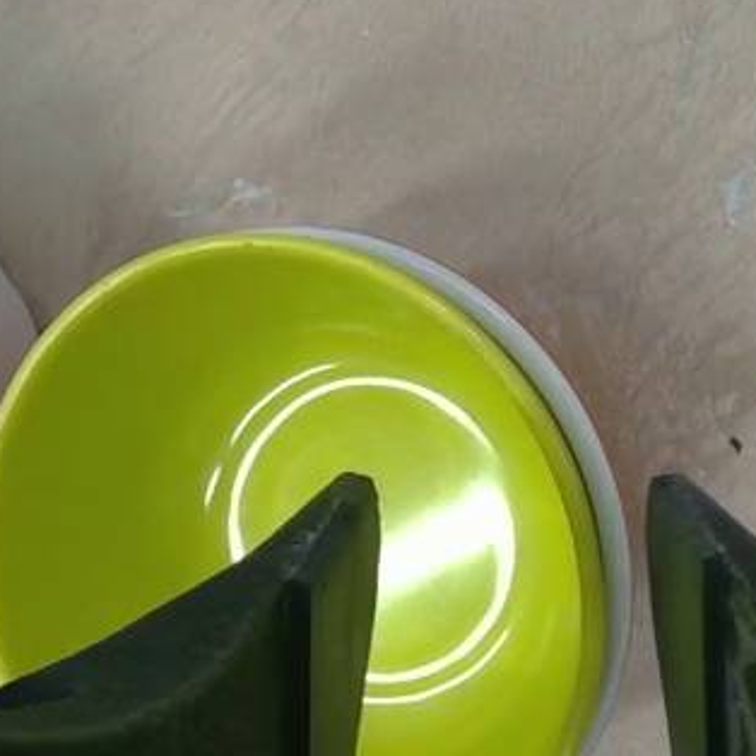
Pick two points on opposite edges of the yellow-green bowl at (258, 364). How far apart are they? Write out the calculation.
Actual size ~ 11.1 cm
Opposite edges: (34, 351), (581, 753)
Size in pixels = sqrt((581 - 34)**2 + (753 - 351)**2) = 679 px
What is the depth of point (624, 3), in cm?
21.6
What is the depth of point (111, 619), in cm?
19.9
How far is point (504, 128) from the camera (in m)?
0.223
